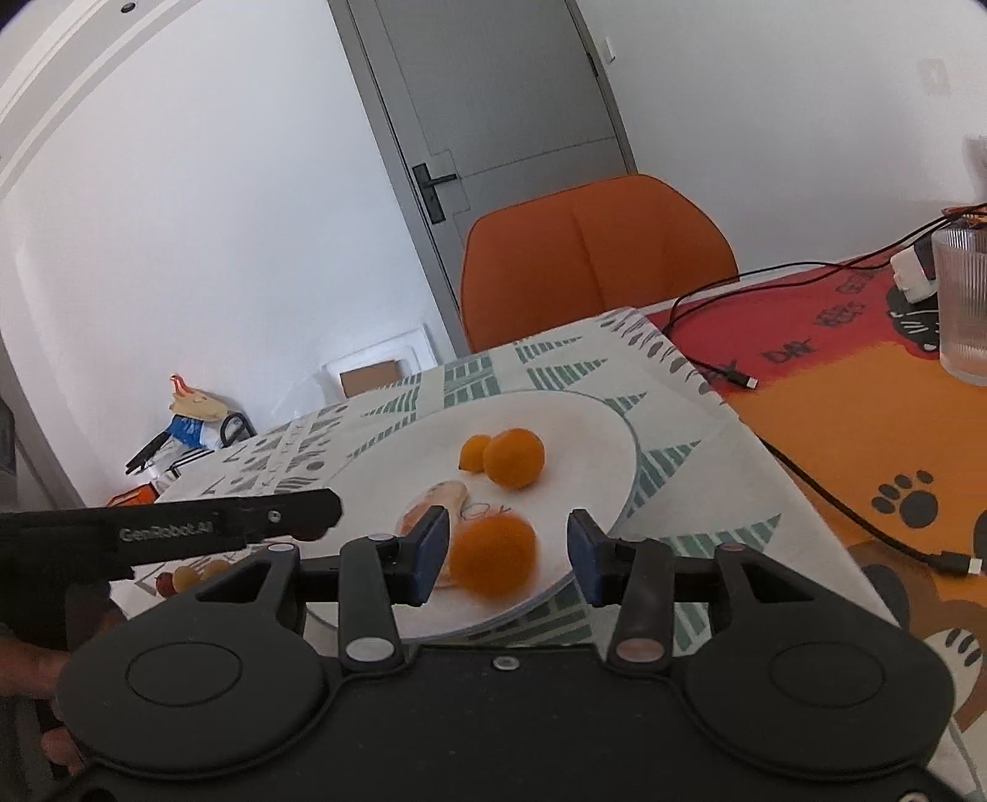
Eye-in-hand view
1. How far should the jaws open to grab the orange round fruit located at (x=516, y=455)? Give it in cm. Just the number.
3.6
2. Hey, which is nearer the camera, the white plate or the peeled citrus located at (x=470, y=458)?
white plate
